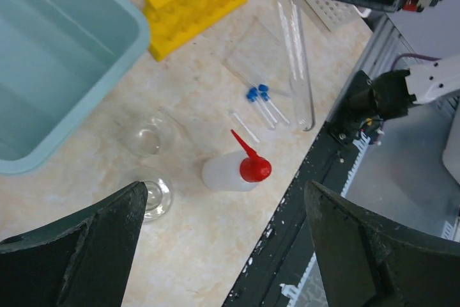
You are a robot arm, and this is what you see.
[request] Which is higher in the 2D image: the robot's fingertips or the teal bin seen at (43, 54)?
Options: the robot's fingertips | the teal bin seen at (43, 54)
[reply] the teal bin seen at (43, 54)
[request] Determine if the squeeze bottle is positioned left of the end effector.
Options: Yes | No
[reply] No
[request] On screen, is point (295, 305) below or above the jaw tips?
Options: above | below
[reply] below
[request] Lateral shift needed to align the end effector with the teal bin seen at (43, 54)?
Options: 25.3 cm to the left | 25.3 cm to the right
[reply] 25.3 cm to the left
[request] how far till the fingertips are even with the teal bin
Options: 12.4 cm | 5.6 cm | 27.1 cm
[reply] 27.1 cm
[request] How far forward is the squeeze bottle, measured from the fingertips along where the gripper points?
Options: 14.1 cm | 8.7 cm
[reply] 14.1 cm
